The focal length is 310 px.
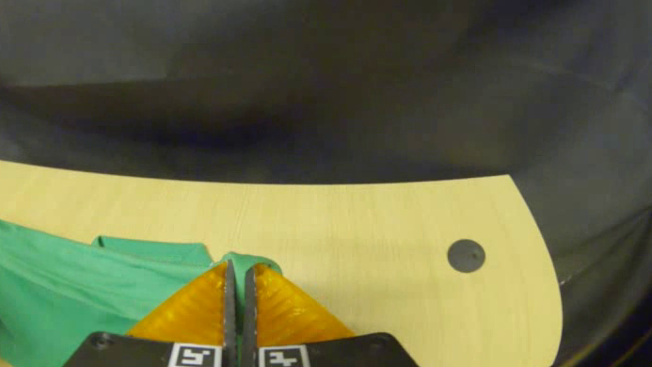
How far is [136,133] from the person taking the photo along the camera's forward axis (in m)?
0.384

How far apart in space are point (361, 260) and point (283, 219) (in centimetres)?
11.4

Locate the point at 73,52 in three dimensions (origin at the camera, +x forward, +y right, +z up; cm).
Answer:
(26.1, -33.2, 19.4)

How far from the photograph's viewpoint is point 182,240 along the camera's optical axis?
335mm

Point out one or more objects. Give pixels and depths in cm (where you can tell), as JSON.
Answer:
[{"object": "desk", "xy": [355, 239], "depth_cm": 35.9}, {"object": "shirt", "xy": [44, 286]}]

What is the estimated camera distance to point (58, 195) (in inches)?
13.71

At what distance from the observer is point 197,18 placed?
0.255m

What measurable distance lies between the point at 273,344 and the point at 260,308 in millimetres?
24

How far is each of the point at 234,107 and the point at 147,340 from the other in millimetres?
339

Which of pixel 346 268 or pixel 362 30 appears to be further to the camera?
pixel 346 268

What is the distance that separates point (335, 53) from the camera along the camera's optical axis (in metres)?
0.299

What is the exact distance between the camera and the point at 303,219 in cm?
37.7

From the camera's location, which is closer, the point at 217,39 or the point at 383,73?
the point at 217,39

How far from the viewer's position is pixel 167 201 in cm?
37.7

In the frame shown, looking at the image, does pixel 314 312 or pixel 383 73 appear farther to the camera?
pixel 383 73

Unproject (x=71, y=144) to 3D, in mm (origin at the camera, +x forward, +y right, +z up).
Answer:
(398, -455, 63)

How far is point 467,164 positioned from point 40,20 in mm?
677

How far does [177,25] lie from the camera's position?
25.9cm
